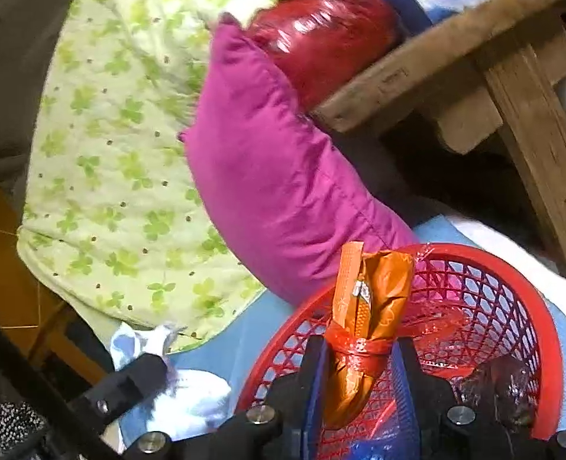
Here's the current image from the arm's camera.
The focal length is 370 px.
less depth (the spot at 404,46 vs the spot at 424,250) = The spot at 424,250
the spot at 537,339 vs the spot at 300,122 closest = The spot at 537,339
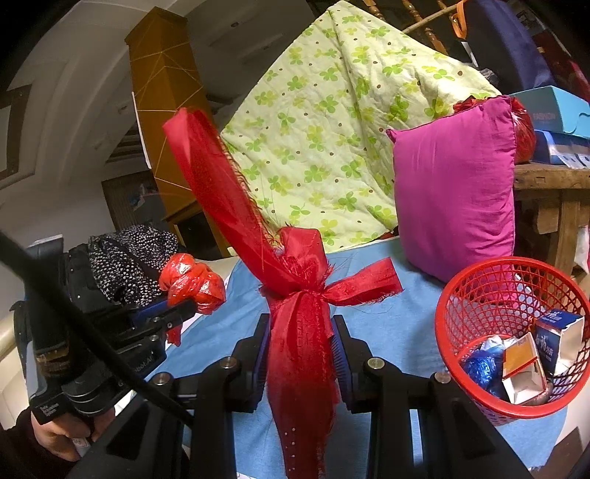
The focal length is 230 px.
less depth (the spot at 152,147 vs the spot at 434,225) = The spot at 434,225
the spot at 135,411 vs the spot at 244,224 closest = The spot at 135,411
